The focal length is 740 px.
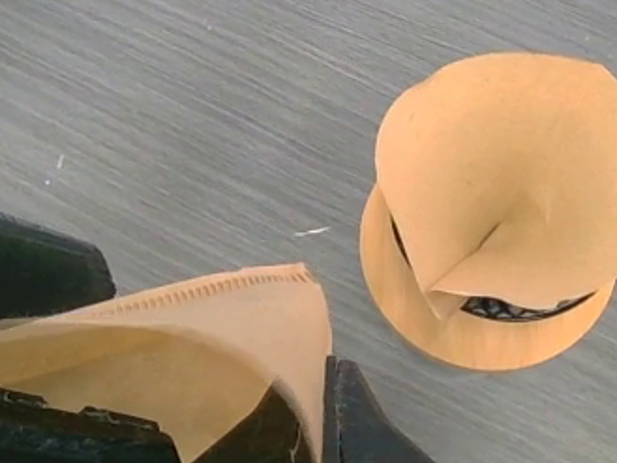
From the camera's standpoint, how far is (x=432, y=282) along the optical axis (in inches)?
10.12

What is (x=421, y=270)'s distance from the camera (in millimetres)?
257

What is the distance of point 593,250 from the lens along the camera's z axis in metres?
0.271

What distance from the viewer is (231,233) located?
502 mm

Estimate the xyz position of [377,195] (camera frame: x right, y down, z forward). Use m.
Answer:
(0.033, -0.016, 0.349)

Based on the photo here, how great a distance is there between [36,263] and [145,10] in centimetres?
43.0

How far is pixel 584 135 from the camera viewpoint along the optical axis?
0.960 feet

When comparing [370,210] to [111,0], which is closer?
[370,210]

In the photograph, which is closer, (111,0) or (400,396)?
(400,396)

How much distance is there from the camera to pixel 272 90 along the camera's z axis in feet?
1.751

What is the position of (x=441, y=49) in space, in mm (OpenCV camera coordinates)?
(96, -130, 535)

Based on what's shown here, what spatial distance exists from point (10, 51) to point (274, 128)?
20.9 cm

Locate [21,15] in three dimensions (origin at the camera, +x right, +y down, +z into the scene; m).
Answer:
(-0.215, -0.161, 0.569)

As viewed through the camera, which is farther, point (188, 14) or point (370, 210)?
point (188, 14)

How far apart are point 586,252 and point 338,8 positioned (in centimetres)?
33.6

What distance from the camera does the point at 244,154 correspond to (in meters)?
0.520

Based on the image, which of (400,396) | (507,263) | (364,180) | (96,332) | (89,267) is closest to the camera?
(96,332)

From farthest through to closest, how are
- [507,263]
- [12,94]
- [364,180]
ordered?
[12,94] → [364,180] → [507,263]

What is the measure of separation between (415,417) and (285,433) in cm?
37.3

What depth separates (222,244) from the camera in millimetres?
500

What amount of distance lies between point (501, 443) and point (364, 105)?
247 mm

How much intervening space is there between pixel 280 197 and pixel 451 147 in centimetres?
22.0

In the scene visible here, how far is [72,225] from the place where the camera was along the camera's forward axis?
513mm
